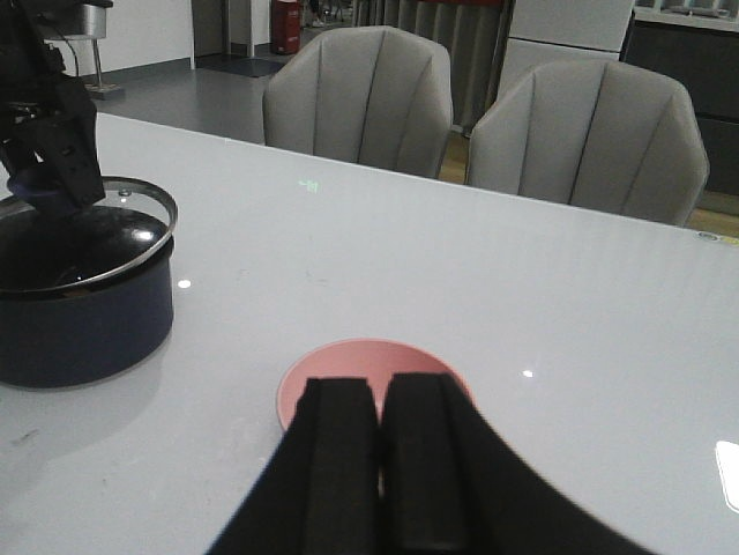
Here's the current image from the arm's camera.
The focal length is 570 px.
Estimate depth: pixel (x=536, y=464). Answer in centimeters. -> Approximately 43 cm.
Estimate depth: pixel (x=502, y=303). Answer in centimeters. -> Approximately 62 cm.
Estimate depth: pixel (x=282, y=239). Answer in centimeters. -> Approximately 71 cm.
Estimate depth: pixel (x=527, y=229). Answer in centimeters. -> Approximately 81 cm.
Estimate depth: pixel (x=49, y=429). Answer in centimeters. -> Approximately 41 cm.
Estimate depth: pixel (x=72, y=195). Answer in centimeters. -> Approximately 42 cm.
